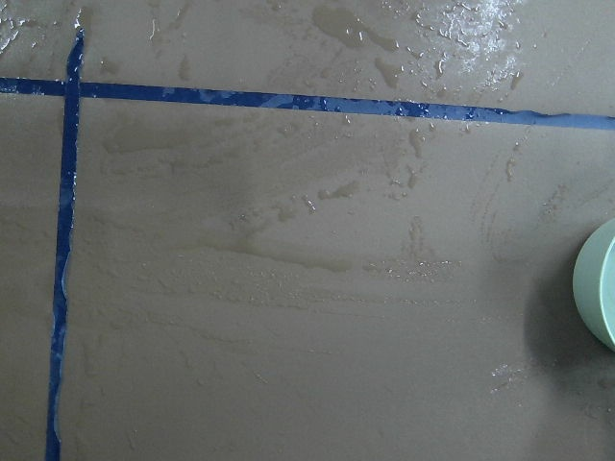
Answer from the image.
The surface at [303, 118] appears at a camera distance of 31 centimeters.
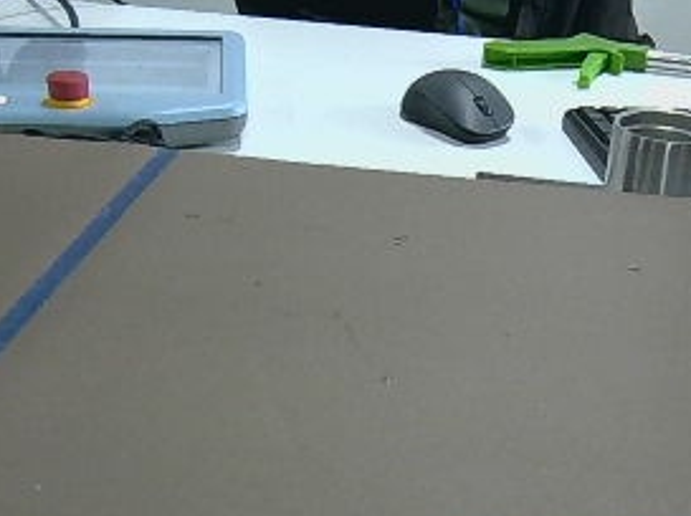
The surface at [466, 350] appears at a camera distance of 42 centimeters.
